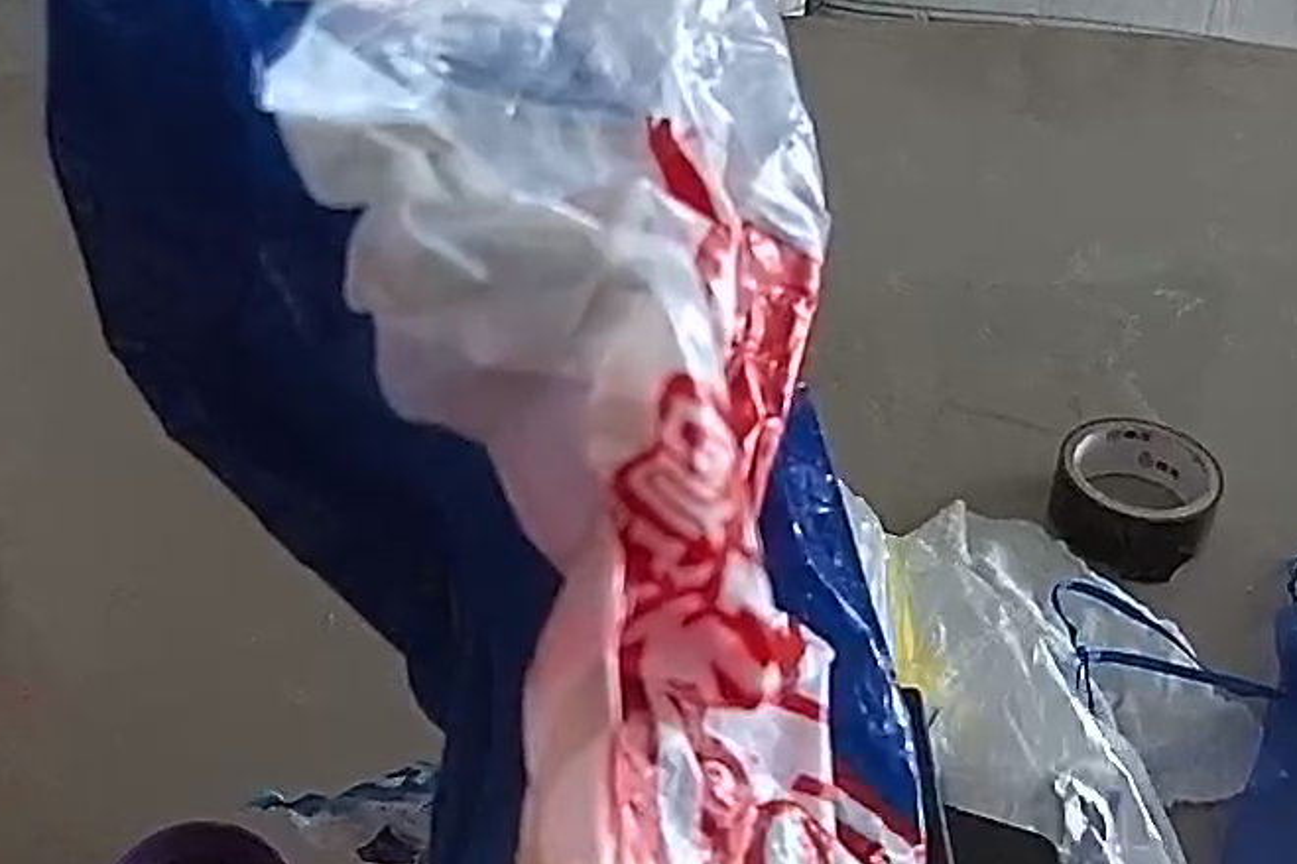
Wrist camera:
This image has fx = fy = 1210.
Estimate the width of the dark tape roll seen at [1132, 489]: is it below 12 cm? Answer: yes
Should the dark tape roll seen at [1132, 489] go left or right if it is to be horizontally centred in this photo? Answer: left
